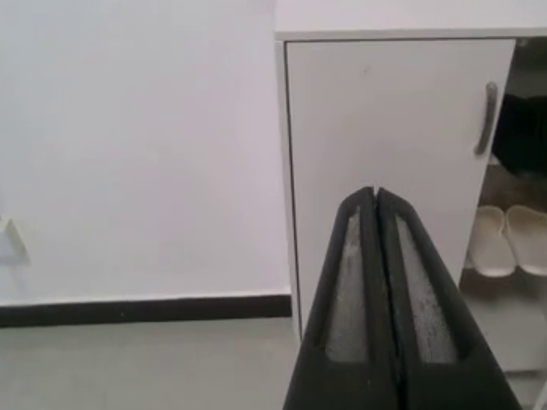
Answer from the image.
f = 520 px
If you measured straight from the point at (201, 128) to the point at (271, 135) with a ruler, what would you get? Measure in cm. ~14cm
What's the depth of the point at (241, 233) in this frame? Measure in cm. ~121cm
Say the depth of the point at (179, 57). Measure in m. ~0.95m
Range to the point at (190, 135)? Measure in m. ~1.05m
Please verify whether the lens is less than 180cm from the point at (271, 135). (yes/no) Yes
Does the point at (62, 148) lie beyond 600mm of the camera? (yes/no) Yes
